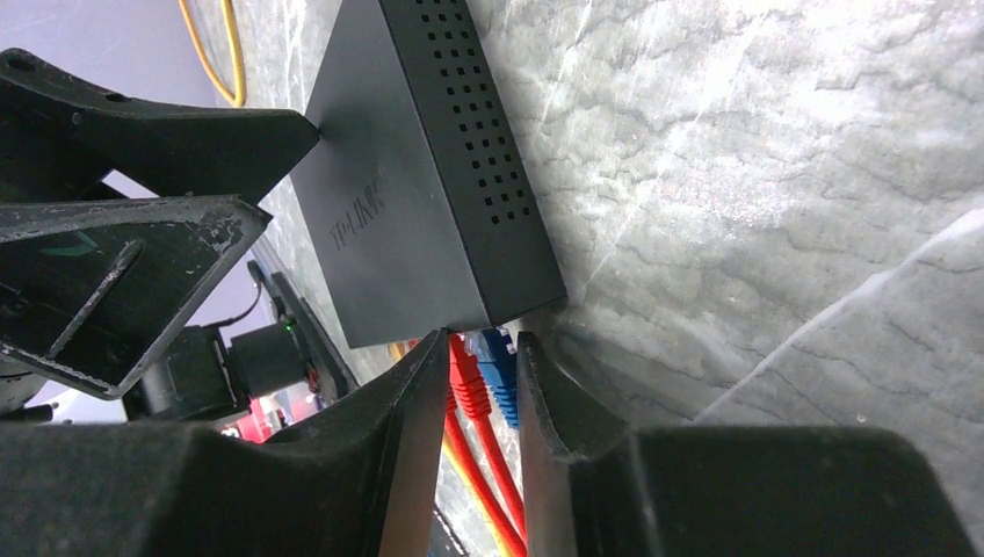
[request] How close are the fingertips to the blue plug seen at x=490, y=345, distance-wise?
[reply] 0.4cm.
